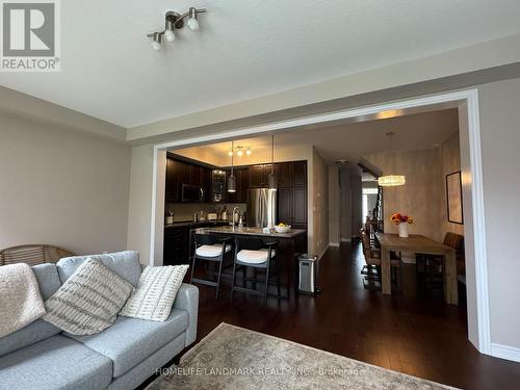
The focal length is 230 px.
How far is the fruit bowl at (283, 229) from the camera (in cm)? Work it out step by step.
Edge pixels: (274, 228), (290, 228)
Actual span ≈ 27.6 cm
Span in pixels = 290 - 274 = 16 px
Distance = focal length * actual span / span in pixels = 230 * 27.6 / 16 = 396.8 cm
